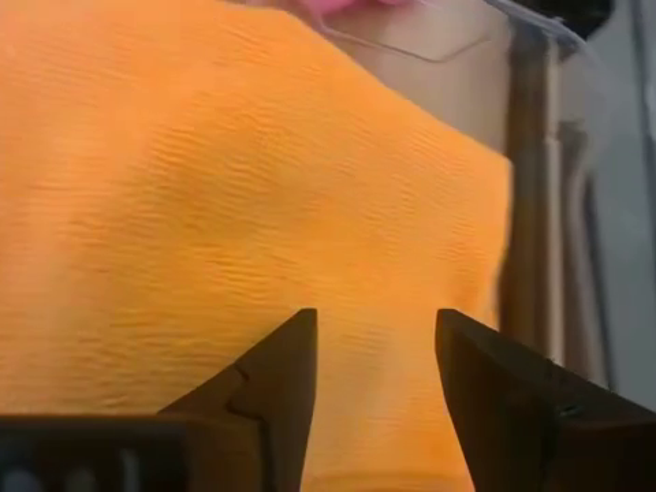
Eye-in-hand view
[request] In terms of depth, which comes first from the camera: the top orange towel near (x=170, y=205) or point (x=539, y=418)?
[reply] Point (x=539, y=418)
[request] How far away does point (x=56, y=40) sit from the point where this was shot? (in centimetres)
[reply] 10.8 centimeters
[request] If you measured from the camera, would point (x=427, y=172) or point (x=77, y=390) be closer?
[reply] Point (x=77, y=390)
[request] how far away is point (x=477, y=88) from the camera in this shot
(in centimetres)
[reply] 29.9 centimeters
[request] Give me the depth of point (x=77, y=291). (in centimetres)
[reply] 9.8 centimeters
